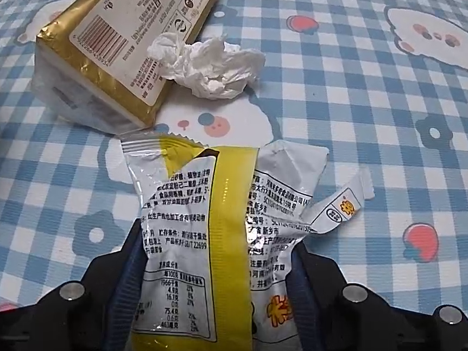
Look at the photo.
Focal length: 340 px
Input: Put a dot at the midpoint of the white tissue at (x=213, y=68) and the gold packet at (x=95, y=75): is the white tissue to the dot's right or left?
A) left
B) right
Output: B
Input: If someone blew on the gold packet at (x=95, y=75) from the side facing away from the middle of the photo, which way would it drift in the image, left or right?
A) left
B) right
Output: B
